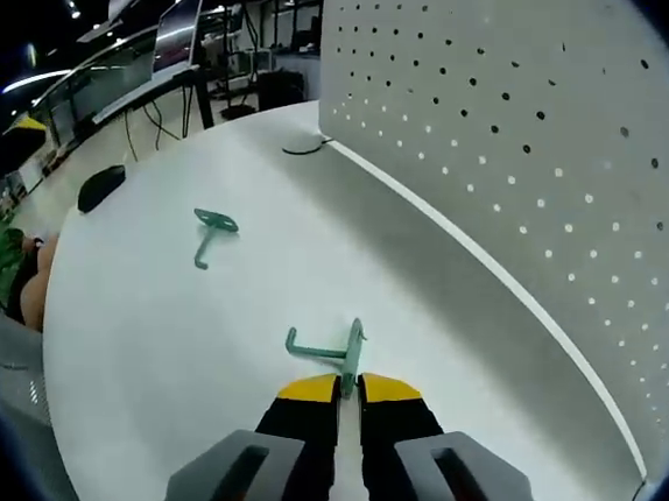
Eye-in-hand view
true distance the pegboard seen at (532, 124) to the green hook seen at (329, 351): 0.18 metres.
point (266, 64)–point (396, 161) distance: 4.86 metres.
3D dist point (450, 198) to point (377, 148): 0.09 metres.
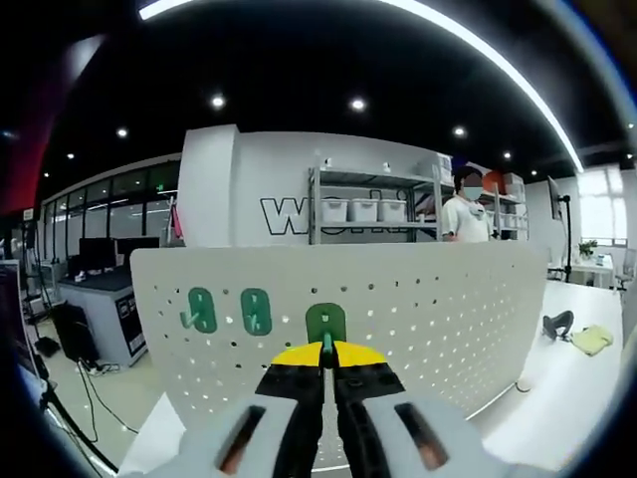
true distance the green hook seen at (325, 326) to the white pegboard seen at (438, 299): 0.15 metres.
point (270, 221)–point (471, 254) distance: 2.48 metres.
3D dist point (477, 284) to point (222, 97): 2.71 metres.
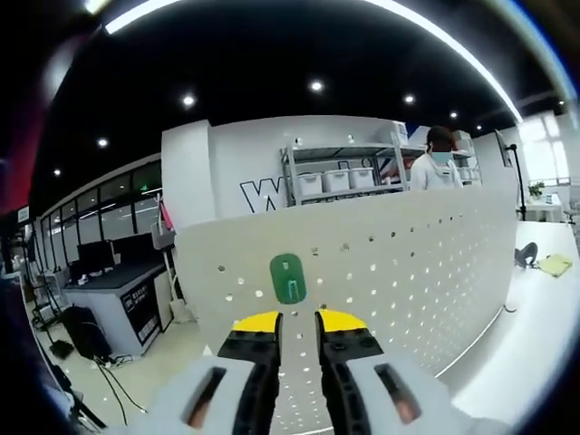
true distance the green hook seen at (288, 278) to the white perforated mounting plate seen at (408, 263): 0.12 metres.
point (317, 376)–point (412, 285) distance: 0.15 metres.
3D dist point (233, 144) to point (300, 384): 2.78 metres.
